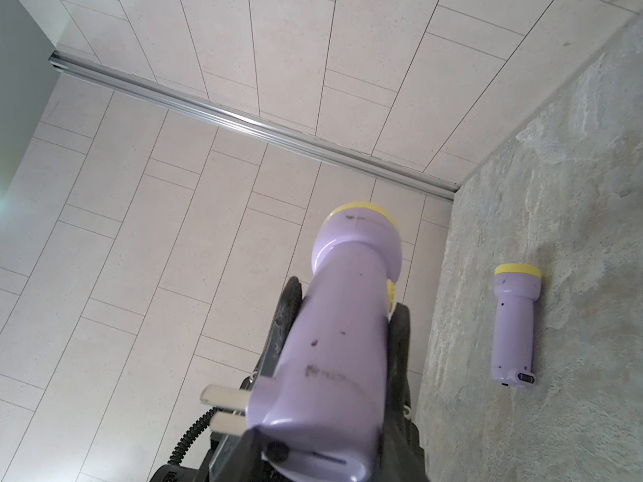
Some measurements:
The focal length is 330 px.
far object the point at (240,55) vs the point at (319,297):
The point at (240,55)
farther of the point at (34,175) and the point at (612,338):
The point at (34,175)
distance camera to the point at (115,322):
64.7 cm
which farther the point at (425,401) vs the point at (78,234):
The point at (78,234)
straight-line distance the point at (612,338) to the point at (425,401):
36.4 cm
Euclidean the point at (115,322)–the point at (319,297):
67.1 cm
